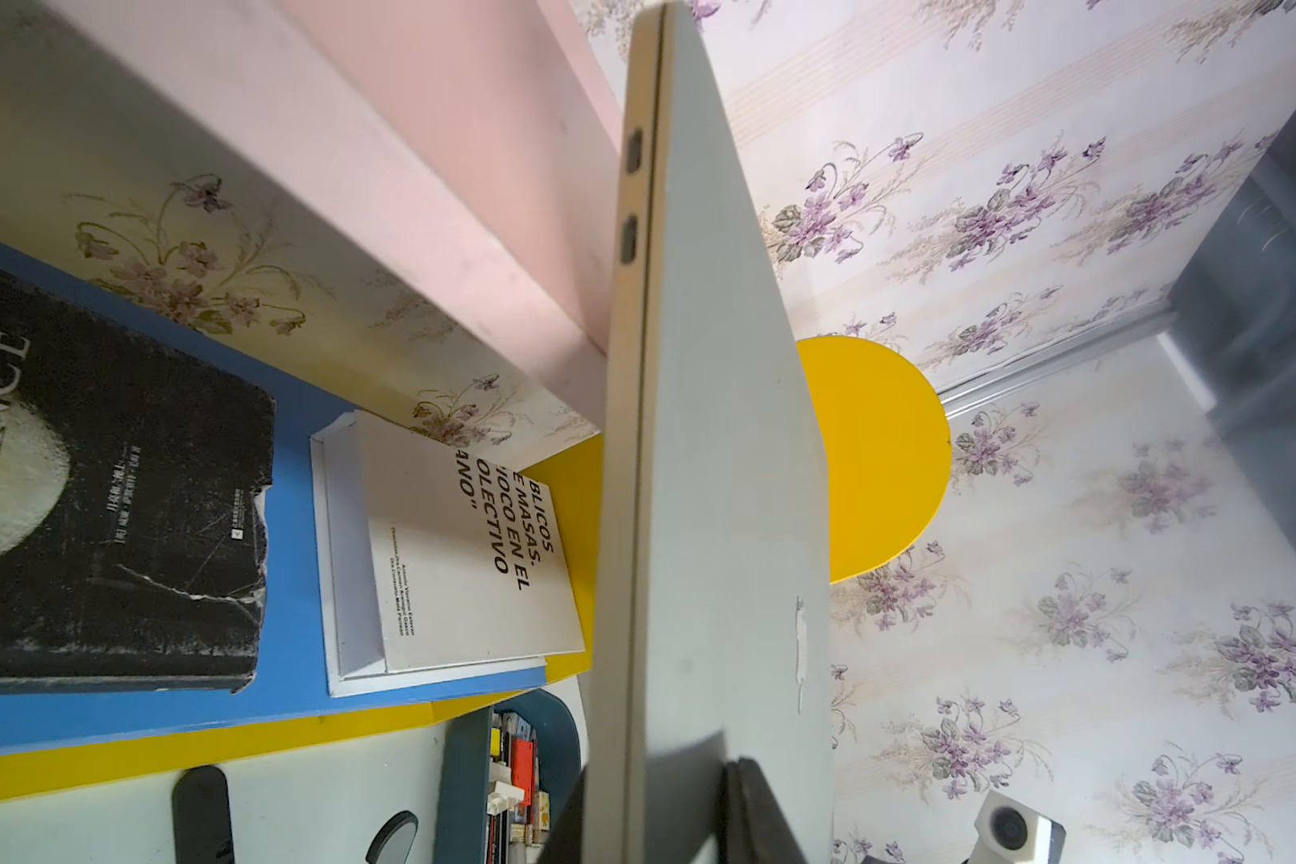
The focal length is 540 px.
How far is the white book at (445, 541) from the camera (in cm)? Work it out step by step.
Actual size ≈ 15.5 cm
Edges: (436, 441), (458, 669)
Apparent size = √((458 − 436)² + (669 − 441)²) = 229 px
Distance = focal length × actual size ÷ apparent size = 540 × 15.5 ÷ 229 = 36.6 cm
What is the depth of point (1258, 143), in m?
0.530
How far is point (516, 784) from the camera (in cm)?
56.9
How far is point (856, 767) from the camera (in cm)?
76.3
